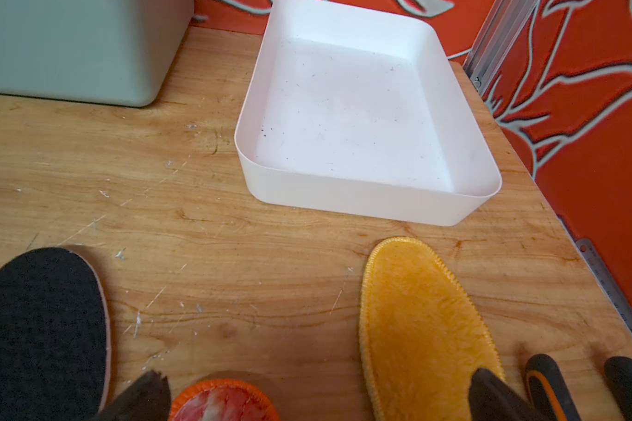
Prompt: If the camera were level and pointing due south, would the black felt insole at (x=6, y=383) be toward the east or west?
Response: east

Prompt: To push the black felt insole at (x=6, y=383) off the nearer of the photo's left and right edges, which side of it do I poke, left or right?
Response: right

